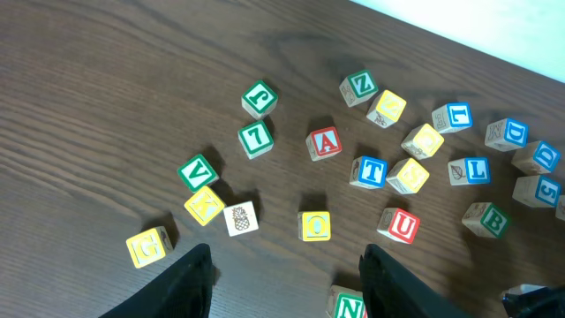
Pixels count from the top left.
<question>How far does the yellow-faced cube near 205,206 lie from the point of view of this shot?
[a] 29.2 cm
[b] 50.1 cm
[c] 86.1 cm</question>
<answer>a</answer>
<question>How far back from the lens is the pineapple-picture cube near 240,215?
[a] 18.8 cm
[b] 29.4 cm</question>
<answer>b</answer>
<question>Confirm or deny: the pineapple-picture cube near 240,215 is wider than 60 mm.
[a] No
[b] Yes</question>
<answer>a</answer>
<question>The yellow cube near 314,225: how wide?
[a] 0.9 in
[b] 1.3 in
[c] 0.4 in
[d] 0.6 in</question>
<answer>b</answer>
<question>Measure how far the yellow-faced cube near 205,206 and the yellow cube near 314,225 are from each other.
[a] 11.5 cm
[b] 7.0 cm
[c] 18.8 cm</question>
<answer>a</answer>
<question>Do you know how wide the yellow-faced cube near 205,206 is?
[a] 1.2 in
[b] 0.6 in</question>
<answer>a</answer>
